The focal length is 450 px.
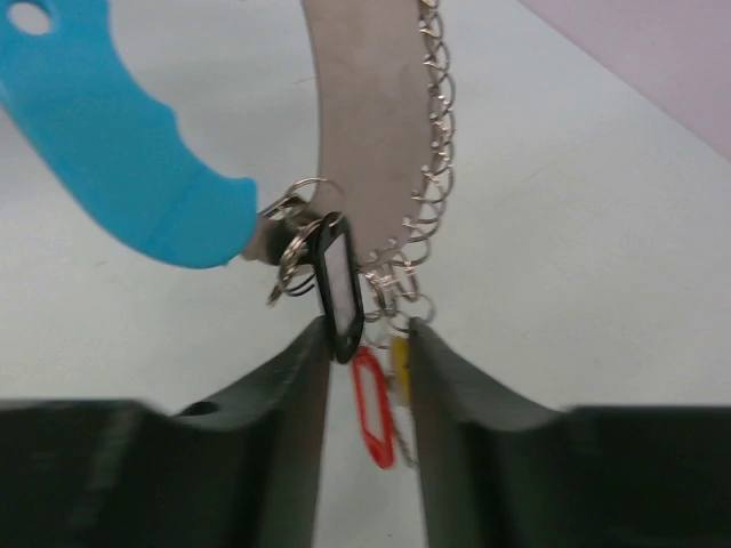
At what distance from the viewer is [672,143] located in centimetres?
50.2

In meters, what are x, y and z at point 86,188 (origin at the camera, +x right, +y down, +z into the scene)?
(-0.056, -0.017, 0.086)

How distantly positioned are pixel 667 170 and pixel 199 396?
49.8 centimetres

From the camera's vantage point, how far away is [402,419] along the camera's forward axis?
9.91 inches

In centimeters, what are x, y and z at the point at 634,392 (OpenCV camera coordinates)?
(17.8, 7.7, 29.8)

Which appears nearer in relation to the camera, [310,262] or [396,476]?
[310,262]

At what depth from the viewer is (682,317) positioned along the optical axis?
0.35 m

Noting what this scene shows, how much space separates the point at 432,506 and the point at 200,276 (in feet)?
0.73

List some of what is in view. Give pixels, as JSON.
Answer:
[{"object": "blue band", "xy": [114, 148]}]

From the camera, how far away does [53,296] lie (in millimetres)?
247

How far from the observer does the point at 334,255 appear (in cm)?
12.6

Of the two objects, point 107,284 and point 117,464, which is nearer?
point 117,464

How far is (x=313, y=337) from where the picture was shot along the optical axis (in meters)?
0.12

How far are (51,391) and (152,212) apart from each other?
182mm

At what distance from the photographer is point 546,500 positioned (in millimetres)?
40

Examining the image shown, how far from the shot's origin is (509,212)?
1.222 ft

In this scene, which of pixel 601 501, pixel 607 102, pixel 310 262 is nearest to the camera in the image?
pixel 601 501

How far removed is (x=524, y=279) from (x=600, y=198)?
0.480ft
